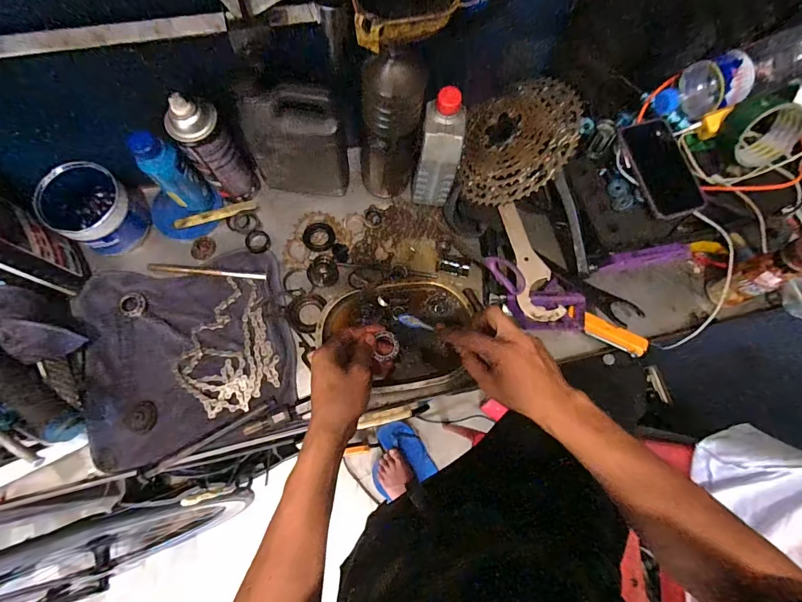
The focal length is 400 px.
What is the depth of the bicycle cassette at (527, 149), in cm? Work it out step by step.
Edge pixels: (519, 82), (519, 200)
Real size parallel to the image plane ≈ 17.1 cm
Size in pixels = 200 − 82 = 118 px
Distance = focal length × real size / size in pixels = 400 × 17.1 / 118 = 58.0 cm
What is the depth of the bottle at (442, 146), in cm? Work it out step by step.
Edge pixels: (452, 85), (429, 206)
Real size parallel to the image plane ≈ 17.4 cm
Size in pixels = √((452 − 429)² + (206 − 85)²) = 123 px
Distance = focal length × real size / size in pixels = 400 × 17.4 / 123 = 56.6 cm
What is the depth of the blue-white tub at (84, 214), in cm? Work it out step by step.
Edge pixels: (40, 180), (148, 233)
Real size parallel to the image plane ≈ 17.0 cm
Size in pixels = √((148 − 40)² + (233 − 180)²) = 120 px
Distance = focal length × real size / size in pixels = 400 × 17.0 / 120 = 56.7 cm
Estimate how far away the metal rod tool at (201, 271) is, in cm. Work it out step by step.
Edge pixels: (147, 267), (267, 277)
Real size parallel to the image plane ≈ 17.9 cm
Size in pixels = √((267 − 147)² + (277 − 267)²) = 120 px
Distance = focal length × real size / size in pixels = 400 × 17.9 / 120 = 59.7 cm
